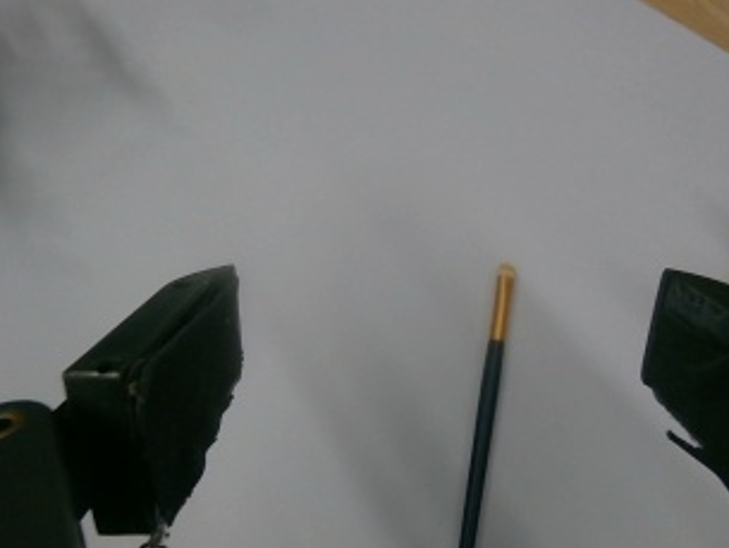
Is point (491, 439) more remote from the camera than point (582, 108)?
no
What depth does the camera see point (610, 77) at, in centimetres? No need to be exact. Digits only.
34
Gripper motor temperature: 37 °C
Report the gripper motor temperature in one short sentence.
The gripper motor temperature is 37 °C.
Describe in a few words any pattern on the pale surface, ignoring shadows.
Plain, no pattern
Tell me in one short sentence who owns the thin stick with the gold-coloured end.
I can't tell from the photo who owns it.
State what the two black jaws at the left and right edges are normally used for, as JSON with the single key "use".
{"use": "gripping and holding objects"}
